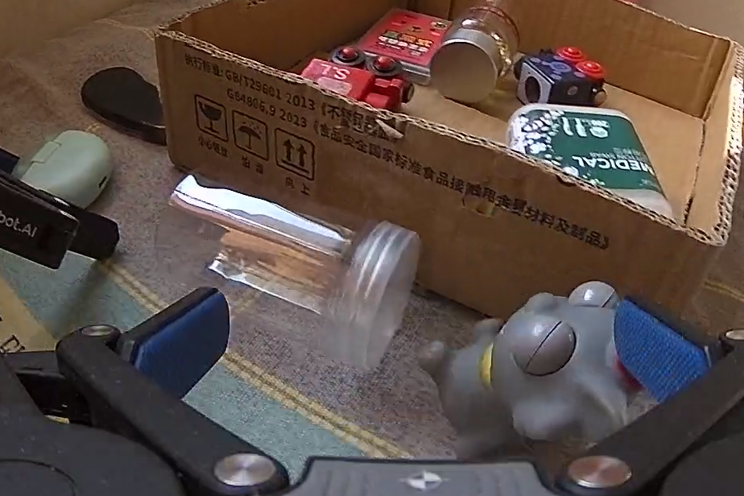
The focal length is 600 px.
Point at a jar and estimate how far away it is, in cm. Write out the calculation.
Pixel: (477, 50)
Opposite edges: (448, 31), (511, 69)
Size in the image = √((511 − 448)² + (69 − 31)²) = 74 px
Physical size ≈ 4.3 cm
Depth = focal length × physical size / size in the image = 600 × 4.3 / 74 = 34.9 cm
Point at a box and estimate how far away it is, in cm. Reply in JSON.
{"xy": [508, 229], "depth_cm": 21.1}
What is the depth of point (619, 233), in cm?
19.0
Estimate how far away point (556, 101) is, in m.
0.35
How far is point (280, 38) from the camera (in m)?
0.34
